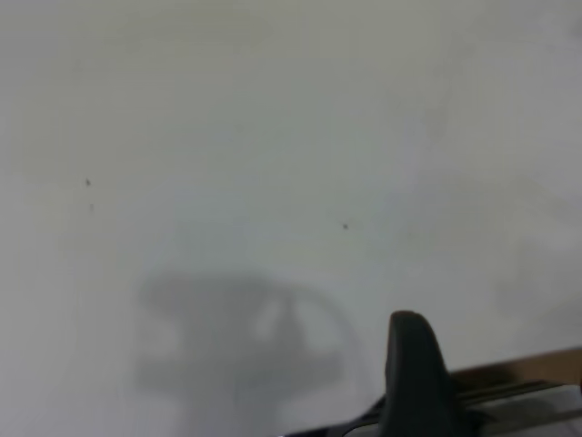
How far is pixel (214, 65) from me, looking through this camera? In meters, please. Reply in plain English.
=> Pixel (214, 65) is at a depth of 0.471 metres.
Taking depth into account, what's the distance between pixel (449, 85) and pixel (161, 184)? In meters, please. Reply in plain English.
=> The segment joining pixel (449, 85) and pixel (161, 184) has a length of 0.262 metres.
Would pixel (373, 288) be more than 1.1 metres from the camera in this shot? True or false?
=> False
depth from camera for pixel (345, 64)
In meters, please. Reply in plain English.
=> Pixel (345, 64) is at a depth of 0.483 metres.
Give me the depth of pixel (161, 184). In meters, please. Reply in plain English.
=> The distance from the camera to pixel (161, 184) comes out to 0.456 metres.
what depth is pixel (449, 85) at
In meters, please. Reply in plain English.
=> Along the camera's viewing axis, pixel (449, 85) is 0.490 metres out.
